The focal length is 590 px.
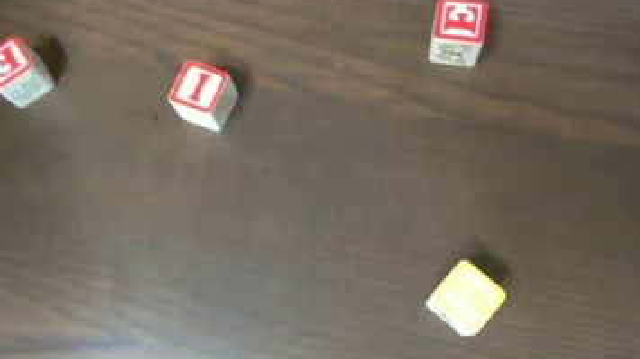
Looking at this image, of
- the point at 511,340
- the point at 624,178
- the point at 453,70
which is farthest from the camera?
the point at 453,70

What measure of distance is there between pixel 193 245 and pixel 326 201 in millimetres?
88

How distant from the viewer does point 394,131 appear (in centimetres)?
37.7

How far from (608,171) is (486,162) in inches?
2.84

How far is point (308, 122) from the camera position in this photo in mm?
384

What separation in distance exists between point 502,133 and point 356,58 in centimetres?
10.6

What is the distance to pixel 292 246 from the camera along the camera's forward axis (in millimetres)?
360

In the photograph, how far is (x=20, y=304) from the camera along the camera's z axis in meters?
0.361

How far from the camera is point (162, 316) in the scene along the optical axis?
1.158 ft

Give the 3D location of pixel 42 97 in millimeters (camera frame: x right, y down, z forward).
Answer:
(-195, -57, 404)

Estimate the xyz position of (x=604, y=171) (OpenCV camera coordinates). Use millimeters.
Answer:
(172, -5, 359)

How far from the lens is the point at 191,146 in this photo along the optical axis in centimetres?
38.5

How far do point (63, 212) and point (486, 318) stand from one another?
272 mm

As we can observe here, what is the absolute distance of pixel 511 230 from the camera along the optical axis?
1.158ft

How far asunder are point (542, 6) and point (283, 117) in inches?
7.32

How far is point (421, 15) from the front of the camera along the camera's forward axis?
40.0cm

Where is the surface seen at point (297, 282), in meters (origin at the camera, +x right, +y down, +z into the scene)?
(-0.014, 0.063, 0.353)

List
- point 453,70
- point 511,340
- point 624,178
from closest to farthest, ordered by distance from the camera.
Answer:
point 511,340 → point 624,178 → point 453,70

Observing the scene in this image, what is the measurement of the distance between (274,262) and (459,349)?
4.74 inches

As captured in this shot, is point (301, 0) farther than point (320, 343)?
Yes

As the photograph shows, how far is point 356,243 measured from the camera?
14.08 inches

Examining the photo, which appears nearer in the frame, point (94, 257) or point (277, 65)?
point (94, 257)

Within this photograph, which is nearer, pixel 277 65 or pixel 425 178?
pixel 425 178
